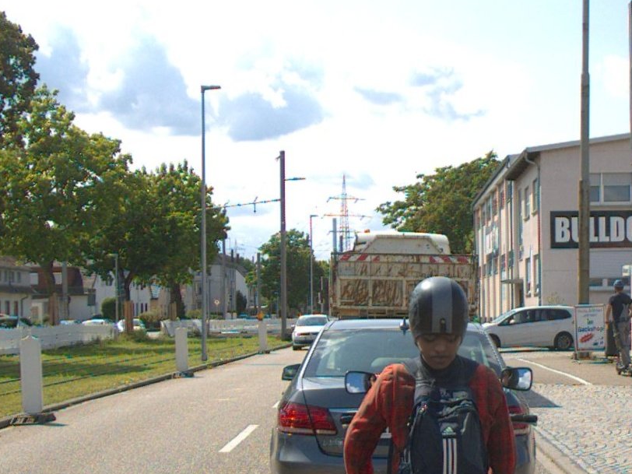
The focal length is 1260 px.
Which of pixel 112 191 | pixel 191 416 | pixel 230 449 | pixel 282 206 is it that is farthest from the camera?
pixel 282 206

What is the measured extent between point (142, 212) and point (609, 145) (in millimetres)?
32781

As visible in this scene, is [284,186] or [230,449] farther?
[284,186]

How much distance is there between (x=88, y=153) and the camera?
61325 mm

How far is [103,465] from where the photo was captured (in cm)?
1308

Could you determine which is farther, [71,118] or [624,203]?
[71,118]

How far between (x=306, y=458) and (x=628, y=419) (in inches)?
388

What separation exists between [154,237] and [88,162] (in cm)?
1584

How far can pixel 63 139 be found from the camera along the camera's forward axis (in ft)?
200

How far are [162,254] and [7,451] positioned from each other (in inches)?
2375

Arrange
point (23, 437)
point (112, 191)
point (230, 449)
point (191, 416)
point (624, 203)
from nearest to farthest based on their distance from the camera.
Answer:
point (230, 449) < point (23, 437) < point (191, 416) < point (624, 203) < point (112, 191)

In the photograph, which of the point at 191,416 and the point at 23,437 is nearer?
the point at 23,437

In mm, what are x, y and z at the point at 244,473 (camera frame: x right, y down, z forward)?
(-684, 2174, 12112)

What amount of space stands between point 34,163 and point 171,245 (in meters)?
19.6

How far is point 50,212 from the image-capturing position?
56838 millimetres

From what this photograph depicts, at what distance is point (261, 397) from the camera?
22.6m

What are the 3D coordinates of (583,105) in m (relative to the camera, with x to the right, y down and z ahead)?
(7.82, -3.69, 36.51)

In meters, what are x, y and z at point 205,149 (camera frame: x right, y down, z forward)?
(-3.63, -2.75, 42.32)

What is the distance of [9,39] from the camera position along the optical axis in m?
44.6

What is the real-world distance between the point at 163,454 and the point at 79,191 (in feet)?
152

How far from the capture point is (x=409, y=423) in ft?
15.6

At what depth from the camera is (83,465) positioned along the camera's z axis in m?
13.2

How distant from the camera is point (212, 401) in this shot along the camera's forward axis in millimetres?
21882
